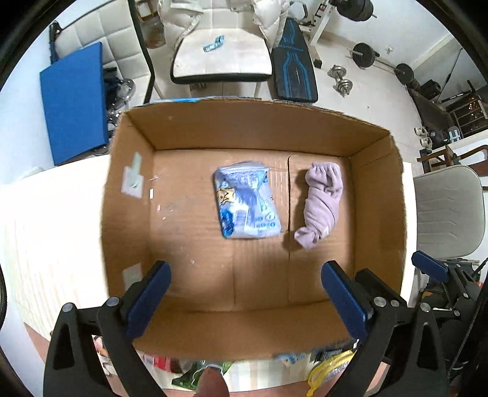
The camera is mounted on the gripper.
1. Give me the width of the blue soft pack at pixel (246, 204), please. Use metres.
Approximately 0.067 m.
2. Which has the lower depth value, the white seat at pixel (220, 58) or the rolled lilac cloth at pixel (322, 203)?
The rolled lilac cloth, by the look of it.
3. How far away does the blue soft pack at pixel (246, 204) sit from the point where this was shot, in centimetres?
21.1 cm.
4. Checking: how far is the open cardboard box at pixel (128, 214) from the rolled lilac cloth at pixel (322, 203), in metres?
Approximately 0.217 m.
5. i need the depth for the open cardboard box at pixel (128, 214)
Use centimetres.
Looks like 16.8 cm.
